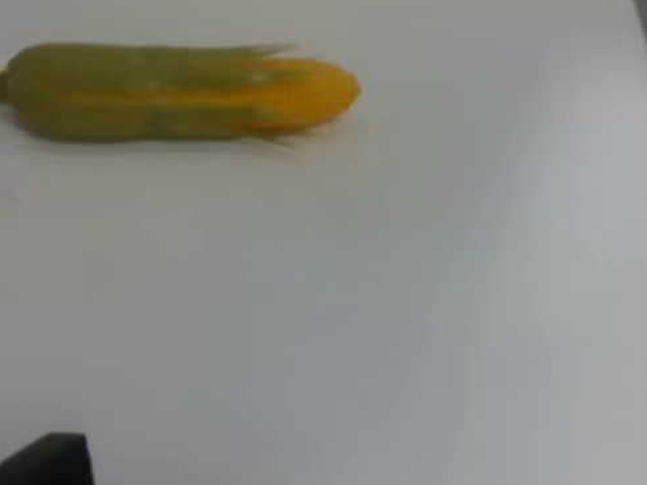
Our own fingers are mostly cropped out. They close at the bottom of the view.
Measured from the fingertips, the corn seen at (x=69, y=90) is 386 millimeters away.
